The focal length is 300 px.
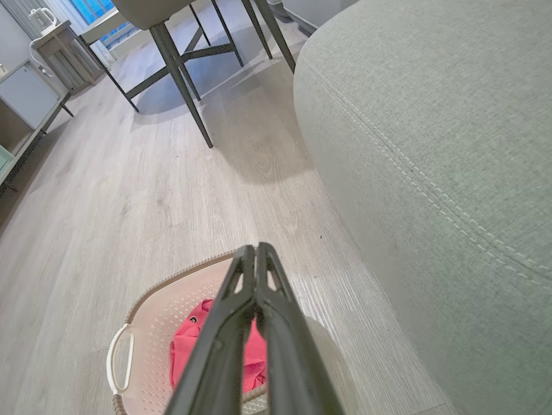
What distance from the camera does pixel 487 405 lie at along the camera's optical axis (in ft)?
0.81

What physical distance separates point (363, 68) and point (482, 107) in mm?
141

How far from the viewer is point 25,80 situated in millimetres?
1942

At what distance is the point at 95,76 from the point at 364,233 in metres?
3.39

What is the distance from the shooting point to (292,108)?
3.333 ft

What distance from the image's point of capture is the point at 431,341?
11.19 inches

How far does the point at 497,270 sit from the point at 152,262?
787 mm

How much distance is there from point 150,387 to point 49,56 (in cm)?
325.2

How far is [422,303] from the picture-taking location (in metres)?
0.27

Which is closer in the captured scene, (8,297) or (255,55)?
(8,297)

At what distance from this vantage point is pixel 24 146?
1.71 meters

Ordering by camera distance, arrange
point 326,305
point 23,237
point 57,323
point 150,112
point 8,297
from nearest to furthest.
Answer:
point 326,305
point 57,323
point 8,297
point 23,237
point 150,112

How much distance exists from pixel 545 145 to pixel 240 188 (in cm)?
71.6

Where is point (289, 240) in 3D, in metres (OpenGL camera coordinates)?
(0.030, -0.073, -0.668)

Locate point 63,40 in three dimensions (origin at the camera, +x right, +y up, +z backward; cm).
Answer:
(-195.3, 154.2, -252.3)

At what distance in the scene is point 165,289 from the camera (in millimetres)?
533

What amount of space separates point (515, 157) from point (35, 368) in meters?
1.06

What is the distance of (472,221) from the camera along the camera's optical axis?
0.682 ft

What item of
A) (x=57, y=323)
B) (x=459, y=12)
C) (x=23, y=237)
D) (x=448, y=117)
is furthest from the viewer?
(x=23, y=237)

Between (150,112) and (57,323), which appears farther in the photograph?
(150,112)

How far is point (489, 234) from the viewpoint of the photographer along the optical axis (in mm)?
199

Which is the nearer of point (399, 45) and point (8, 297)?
point (399, 45)

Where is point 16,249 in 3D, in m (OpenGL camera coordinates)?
(-1.173, -0.190, -1.238)
